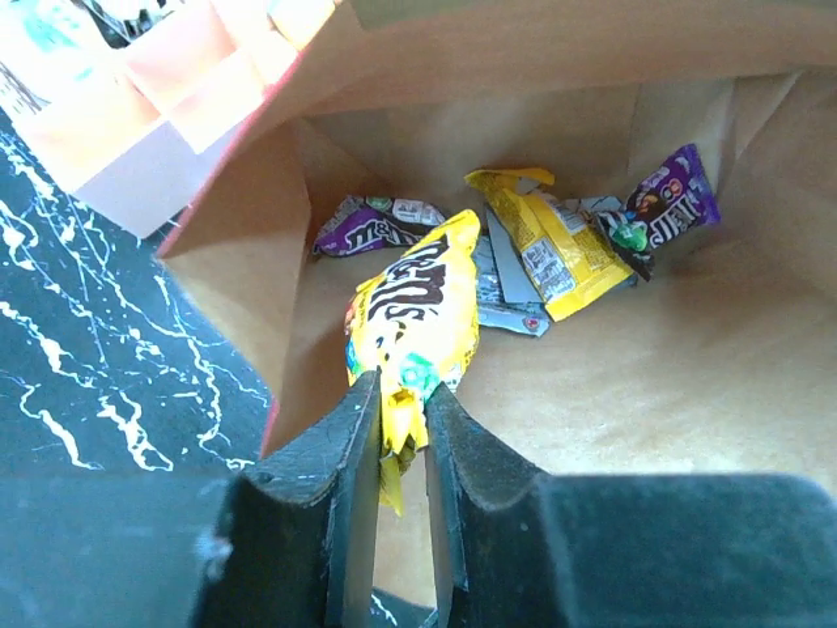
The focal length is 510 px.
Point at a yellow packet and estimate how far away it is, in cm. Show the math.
Location: (570, 264)
Endpoints: (514, 170), (594, 299)
Size in pixels = √((594 − 514)² + (299 − 170)²) = 152 px
True size ≈ 10.6 cm
Distance = focal length × true size ÷ size in pixels = 510 × 10.6 ÷ 152 = 35.6 cm
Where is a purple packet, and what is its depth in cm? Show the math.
Location: (368, 223)
Endpoints: (378, 198), (378, 247)
Size in pixels = 247 − 198 = 49 px
True size ≈ 3.5 cm
Distance = focal length × true size ÷ size in pixels = 510 × 3.5 ÷ 49 = 36.4 cm
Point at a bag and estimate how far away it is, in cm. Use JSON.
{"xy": [701, 369], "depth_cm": 29.2}
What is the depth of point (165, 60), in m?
0.37
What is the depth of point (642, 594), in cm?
2.9
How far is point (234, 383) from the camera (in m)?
0.39
